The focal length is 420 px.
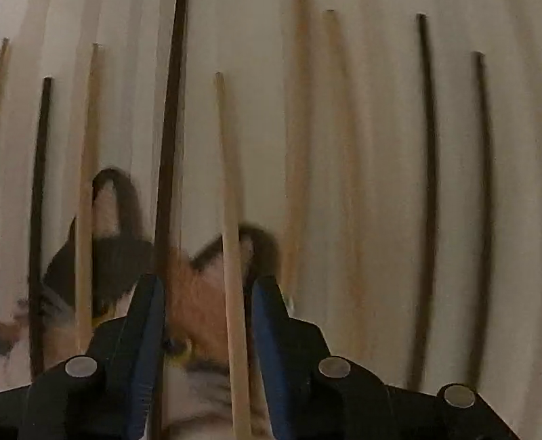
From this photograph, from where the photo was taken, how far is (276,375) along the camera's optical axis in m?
0.077

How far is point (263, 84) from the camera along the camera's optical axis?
0.144 m

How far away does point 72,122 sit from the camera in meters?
0.148

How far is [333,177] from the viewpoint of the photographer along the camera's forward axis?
142 millimetres

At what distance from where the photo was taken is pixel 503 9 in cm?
14.0

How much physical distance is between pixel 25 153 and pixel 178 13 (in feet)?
0.280

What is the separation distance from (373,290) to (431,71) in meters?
0.081

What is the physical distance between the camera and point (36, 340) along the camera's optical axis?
0.150m

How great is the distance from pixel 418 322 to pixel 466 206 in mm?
44

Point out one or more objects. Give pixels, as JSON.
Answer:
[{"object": "cat-print mat", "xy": [202, 317]}]

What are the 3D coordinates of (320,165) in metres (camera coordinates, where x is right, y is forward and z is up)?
(0.017, 0.142, 0.018)

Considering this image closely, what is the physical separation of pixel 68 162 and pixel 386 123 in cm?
12.1

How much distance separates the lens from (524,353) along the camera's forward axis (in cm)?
13.8

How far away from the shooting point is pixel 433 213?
14.0 centimetres

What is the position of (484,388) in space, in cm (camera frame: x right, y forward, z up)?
(8.5, 13.8, -6.6)
